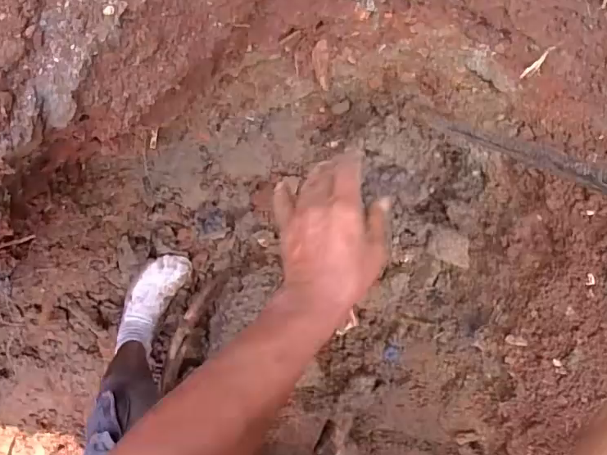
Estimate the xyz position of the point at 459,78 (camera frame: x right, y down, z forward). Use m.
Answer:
(0.234, -0.240, 0.742)

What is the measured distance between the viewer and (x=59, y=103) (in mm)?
405

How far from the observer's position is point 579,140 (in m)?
0.699

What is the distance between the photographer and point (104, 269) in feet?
3.060

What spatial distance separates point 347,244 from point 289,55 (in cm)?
41.7

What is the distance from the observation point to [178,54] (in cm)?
50.6

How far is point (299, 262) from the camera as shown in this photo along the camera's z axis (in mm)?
397

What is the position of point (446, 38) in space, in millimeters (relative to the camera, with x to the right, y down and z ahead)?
(202, -290, 700)

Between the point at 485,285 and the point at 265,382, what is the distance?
59.3cm

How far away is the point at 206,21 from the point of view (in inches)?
20.30

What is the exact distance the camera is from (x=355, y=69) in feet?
2.464

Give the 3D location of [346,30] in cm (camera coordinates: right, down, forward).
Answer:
(5.7, -29.0, 69.9)

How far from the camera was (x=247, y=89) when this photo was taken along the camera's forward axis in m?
0.742

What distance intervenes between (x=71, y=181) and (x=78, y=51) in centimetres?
30.4

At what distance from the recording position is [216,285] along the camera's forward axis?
95.9cm
